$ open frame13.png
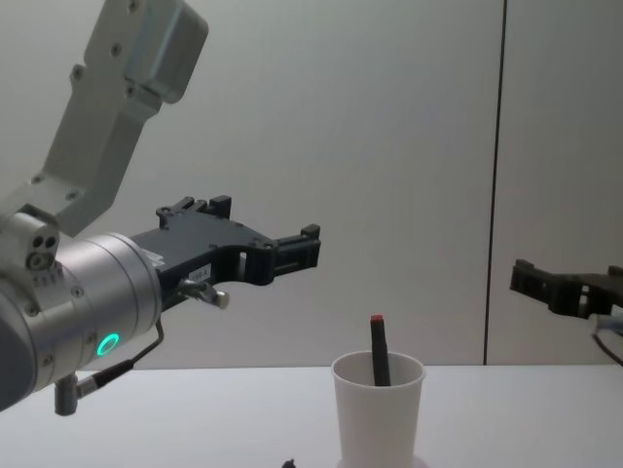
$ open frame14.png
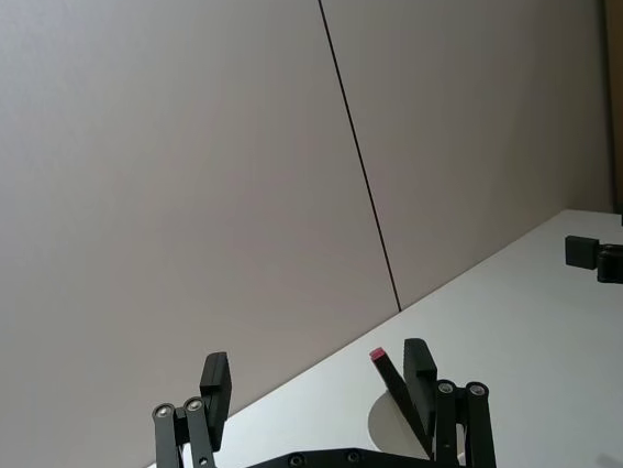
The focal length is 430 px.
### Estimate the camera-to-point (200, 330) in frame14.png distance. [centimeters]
53.4 cm

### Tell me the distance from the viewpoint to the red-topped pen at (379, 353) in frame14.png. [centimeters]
36.0 cm

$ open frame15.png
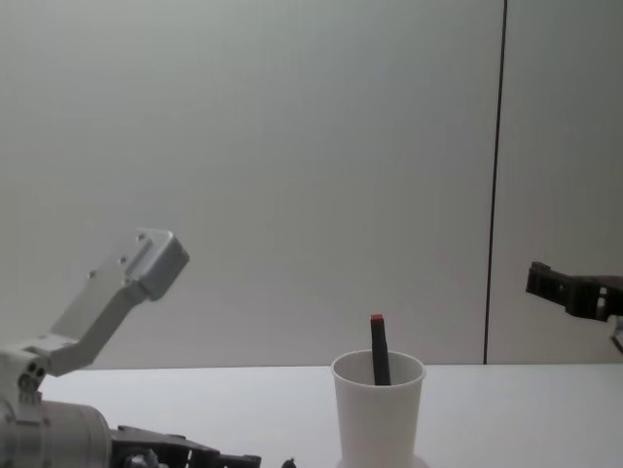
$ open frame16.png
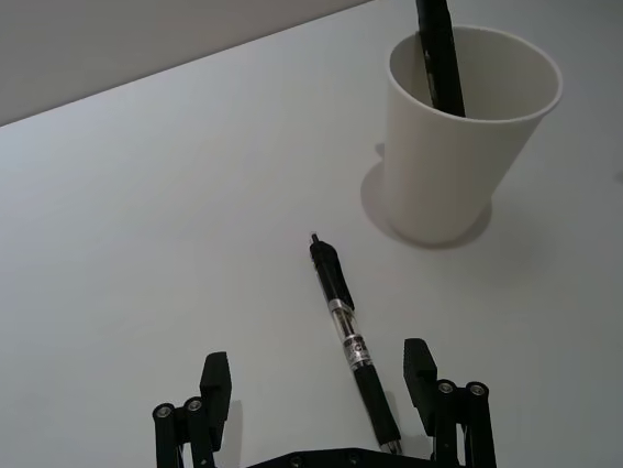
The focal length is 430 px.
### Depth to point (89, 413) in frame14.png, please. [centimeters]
48.6 cm

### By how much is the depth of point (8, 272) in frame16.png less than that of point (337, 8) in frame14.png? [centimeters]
26.9 cm

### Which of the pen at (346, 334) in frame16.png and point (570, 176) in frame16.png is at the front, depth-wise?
the pen at (346, 334) in frame16.png

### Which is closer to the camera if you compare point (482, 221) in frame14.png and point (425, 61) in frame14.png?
point (425, 61) in frame14.png

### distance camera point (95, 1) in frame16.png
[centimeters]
34.3 cm

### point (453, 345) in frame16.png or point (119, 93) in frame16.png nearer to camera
point (453, 345) in frame16.png

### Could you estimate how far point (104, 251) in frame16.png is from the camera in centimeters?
28.9 cm

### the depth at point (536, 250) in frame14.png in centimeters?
73.5 cm

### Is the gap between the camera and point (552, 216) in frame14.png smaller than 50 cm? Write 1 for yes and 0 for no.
0

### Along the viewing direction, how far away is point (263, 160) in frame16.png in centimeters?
34.2 cm

